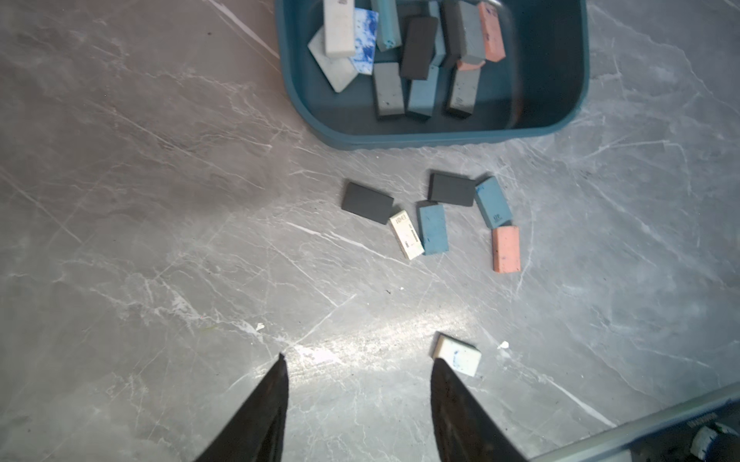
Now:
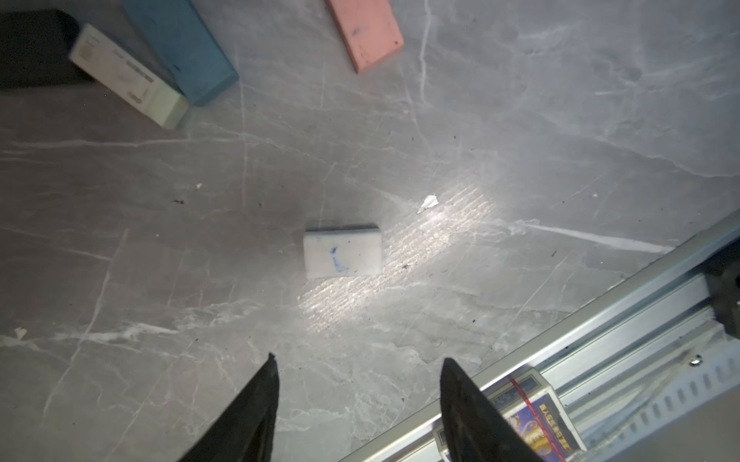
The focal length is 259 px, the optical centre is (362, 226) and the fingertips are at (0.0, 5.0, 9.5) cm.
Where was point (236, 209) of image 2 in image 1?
[413, 308]
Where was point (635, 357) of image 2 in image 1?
out of view
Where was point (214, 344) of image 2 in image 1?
[360, 382]
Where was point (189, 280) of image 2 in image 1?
[369, 335]
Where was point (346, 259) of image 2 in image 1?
[460, 360]
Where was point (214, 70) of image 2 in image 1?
[441, 246]
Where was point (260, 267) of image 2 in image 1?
[409, 344]
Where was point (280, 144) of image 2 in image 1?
[448, 285]
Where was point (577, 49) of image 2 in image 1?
[585, 300]
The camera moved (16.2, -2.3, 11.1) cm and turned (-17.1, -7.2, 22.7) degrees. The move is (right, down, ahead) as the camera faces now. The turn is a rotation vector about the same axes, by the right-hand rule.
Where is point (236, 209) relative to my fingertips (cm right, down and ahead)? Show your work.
Same point in image 1: (413, 308)
Lens distortion: small
Corrected for the turn = (413, 308) rotated by (17.1, 7.2, -22.7) degrees = (458, 199)
Disparity in x = 458 - 236 = 222 px
Pixels from centre = 458 - 362 = 96 px
Depth = (focal length * move right - pixels from centre * move ahead) / disparity = (259 * 16.2 - 96 * 11.1) / 222 = (4195.8 - 1065.6) / 222 = 3130.2 / 222 = 14.1 cm
Right of the camera = (x - centre x) * depth / focal length = (236 - 362) * 14.1 / 259 = -6.9 cm
Down from the camera = (y - centre y) * depth / focal length = (209 - 226) * 14.1 / 259 = -0.9 cm
From the fingertips = (right, down, depth) - fingertips = (-6.9, -0.9, 14.1) - (0.0, 5.0, 9.5) = (-6.9, -5.9, 4.6) cm
Between the fingers? no
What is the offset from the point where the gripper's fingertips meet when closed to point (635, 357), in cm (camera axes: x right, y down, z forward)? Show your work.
Same point in image 1: out of view, so can't triangulate
Depth by eye ≈ 19.3 cm
Right of the camera ≈ 20.4 cm
Down from the camera ≈ 9.1 cm
From the fingertips = (right, down, depth) - fingertips = (20.4, 9.1, 19.3) - (0.0, 5.0, 9.5) = (20.4, 4.1, 9.8) cm
Between the fingers? no
